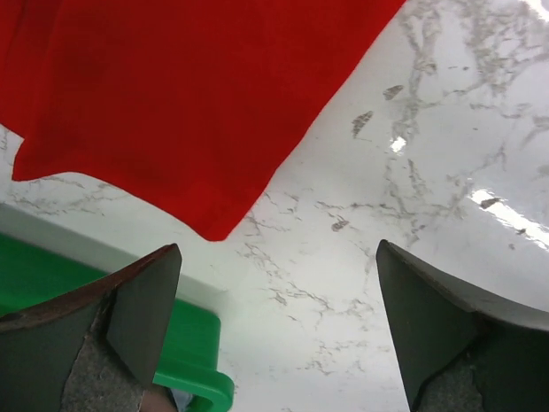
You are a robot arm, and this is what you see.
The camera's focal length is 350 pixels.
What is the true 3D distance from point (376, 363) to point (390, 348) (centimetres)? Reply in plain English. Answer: Point (376, 363) and point (390, 348) sit about 2.2 centimetres from each other.
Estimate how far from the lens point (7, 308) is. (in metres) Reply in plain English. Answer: The z-distance from the camera to point (7, 308) is 0.173 metres.
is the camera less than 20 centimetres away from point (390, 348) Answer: no
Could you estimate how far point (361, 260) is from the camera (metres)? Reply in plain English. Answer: The distance between the lens and point (361, 260) is 0.220 metres.
